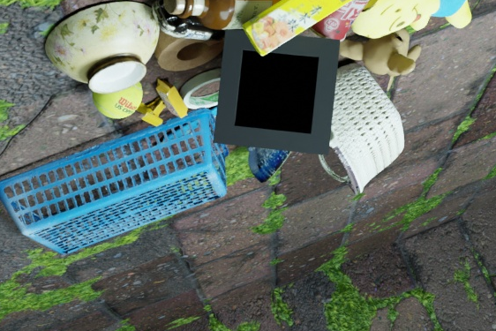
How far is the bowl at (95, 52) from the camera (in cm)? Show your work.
Edges: (43, 44), (157, 44)
Real size ≈ 13.7 cm
Apparent size = 157 - 43 = 114 px
Focal length ≈ 810 px
Depth = focal length · real size / apparent size = 810 · 13.7 / 114 = 97.3 cm
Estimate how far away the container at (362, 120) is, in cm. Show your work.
Edges: (338, 68), (390, 164)
Real size ≈ 18.7 cm
Apparent size = √((390 - 338)² + (164 - 68)²) = 109 px
Depth = focal length · real size / apparent size = 810 · 18.7 / 109 = 139.0 cm
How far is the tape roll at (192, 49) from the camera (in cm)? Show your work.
Edges: (157, 45), (220, 54)
Real size ≈ 8.4 cm
Apparent size = √((220 - 157)² + (54 - 45)²) = 64 px
Depth = focal length · real size / apparent size = 810 · 8.4 / 64 = 106.3 cm
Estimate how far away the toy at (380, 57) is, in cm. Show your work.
Edges: (339, 54), (419, 54)
Real size ≈ 12.6 cm
Apparent size = 419 - 339 = 80 px
Depth = focal length · real size / apparent size = 810 · 12.6 / 80 = 127.6 cm
